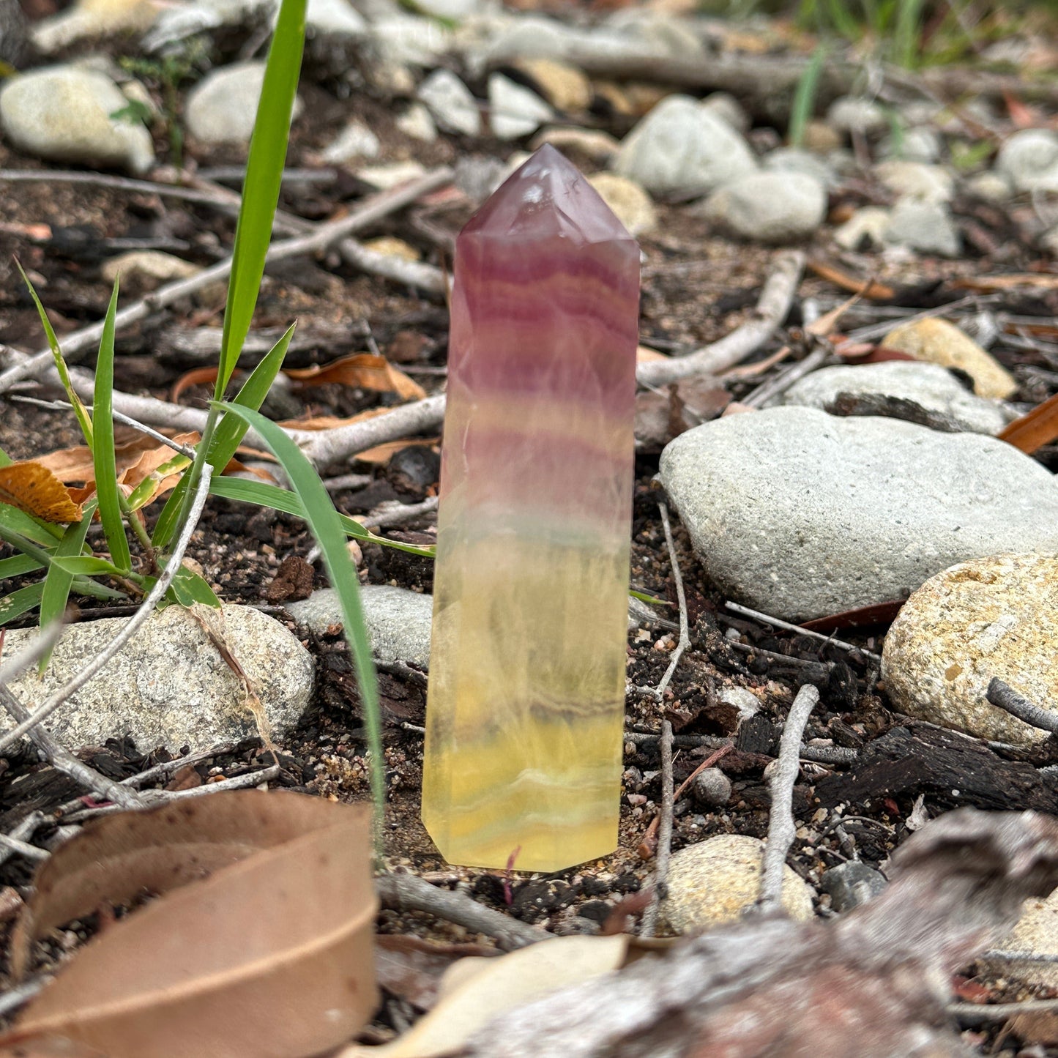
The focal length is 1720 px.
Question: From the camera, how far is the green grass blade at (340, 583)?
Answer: 19.0 centimeters

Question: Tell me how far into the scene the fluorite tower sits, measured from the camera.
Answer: 20.7 centimeters

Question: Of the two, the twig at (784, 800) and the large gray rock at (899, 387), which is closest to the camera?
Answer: the twig

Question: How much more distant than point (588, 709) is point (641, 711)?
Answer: 3.3 centimeters

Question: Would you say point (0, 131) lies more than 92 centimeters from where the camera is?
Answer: no

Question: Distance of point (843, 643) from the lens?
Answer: 26.1 centimeters

